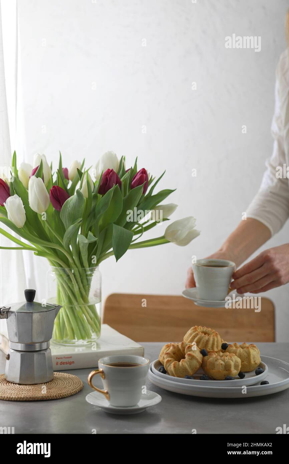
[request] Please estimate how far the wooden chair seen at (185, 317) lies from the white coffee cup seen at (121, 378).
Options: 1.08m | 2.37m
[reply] 1.08m
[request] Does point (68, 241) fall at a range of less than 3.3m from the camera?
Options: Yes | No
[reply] Yes
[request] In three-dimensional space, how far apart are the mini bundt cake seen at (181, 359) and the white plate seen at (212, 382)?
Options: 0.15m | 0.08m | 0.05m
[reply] 0.08m
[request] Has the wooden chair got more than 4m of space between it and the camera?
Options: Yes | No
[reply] No
